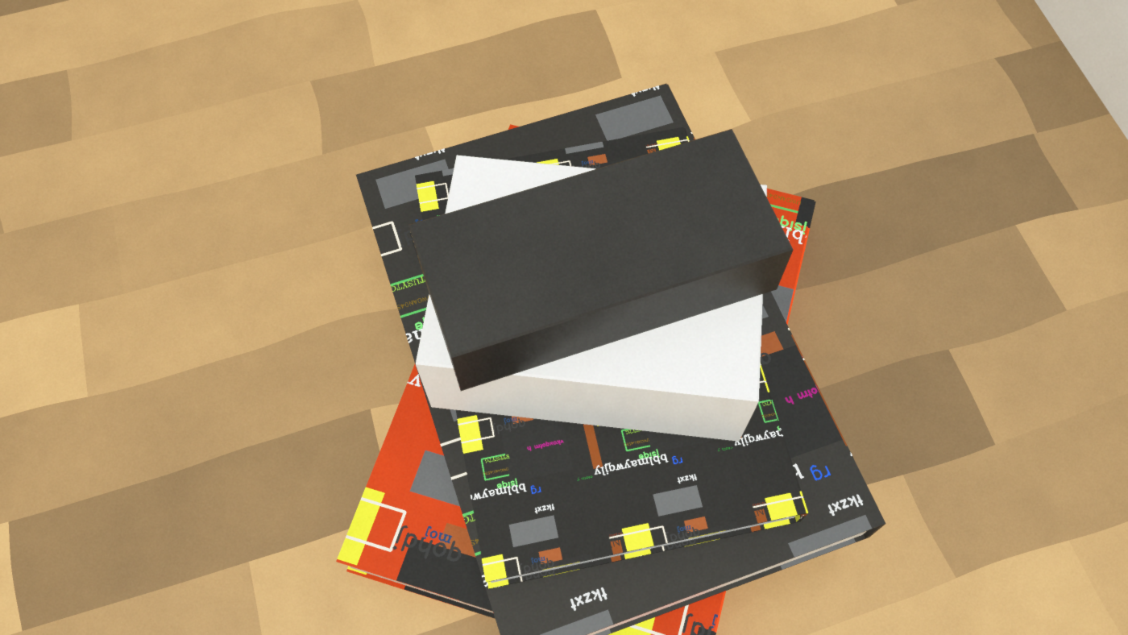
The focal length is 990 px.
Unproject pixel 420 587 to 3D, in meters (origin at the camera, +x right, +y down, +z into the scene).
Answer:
(-0.063, 0.118, 0.432)

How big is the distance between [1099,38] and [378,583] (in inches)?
19.18

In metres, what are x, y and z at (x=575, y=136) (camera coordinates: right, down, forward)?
(0.006, -0.091, 0.500)

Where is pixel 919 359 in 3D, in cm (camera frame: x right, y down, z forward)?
(18.0, 2.1, 50.2)

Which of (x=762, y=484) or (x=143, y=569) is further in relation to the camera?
(x=143, y=569)

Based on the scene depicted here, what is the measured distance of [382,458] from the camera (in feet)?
1.50

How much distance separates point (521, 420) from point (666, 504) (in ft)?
0.23

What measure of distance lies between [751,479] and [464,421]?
122 millimetres

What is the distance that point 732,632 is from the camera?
0.45 meters

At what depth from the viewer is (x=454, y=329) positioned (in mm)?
346

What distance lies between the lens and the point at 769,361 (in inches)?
17.61

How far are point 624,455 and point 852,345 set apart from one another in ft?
0.52

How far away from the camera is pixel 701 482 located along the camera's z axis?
1.337 ft

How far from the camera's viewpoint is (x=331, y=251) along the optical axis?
0.53 m

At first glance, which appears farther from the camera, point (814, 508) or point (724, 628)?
point (724, 628)

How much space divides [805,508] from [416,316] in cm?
19.2

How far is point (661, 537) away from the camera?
15.67 inches

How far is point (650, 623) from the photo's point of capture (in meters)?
0.43

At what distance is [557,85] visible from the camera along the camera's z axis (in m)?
0.58

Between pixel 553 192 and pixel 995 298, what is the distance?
0.27 meters

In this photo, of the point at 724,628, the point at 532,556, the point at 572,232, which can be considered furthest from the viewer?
the point at 724,628

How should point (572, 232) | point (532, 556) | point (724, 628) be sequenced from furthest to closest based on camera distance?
point (724, 628) > point (532, 556) > point (572, 232)
